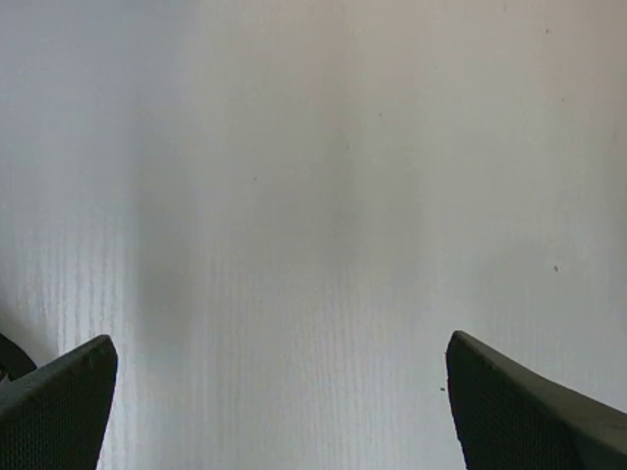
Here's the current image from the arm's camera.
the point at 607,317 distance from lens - 0.347 m.
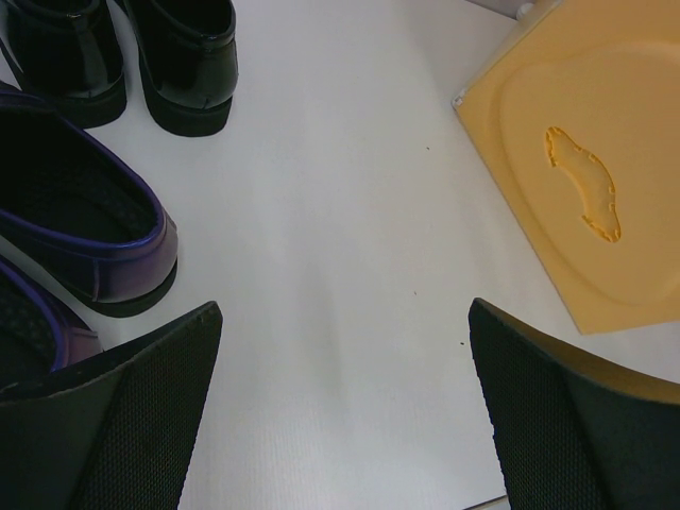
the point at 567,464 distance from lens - 0.081 m.
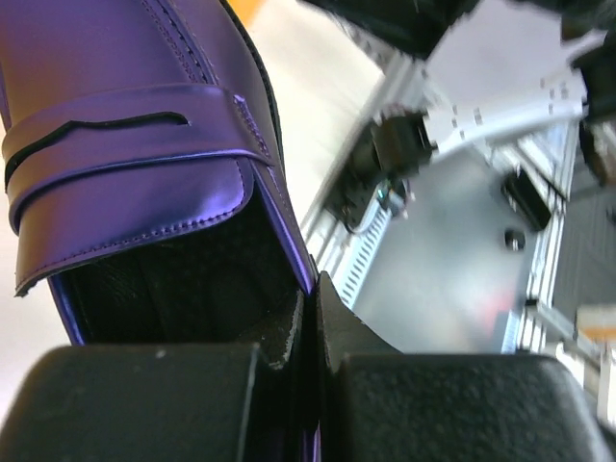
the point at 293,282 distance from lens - 0.127 m.
